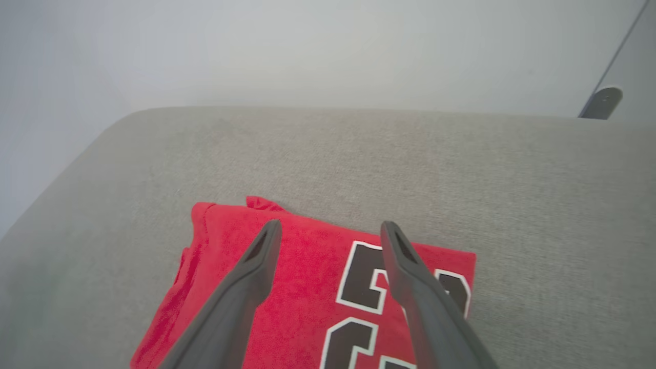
<question>Please identify which of the garment seen at 303,277 and the spot at pixel 381,57 is nearest the camera.</question>
<answer>The garment seen at 303,277.</answer>
<question>Please identify which of the spot at pixel 55,351 and the spot at pixel 518,201 is nearest the camera.</question>
<answer>The spot at pixel 518,201.</answer>
<question>Please identify which of the spot at pixel 531,150 and the spot at pixel 349,296 is nearest the camera.</question>
<answer>The spot at pixel 349,296.</answer>
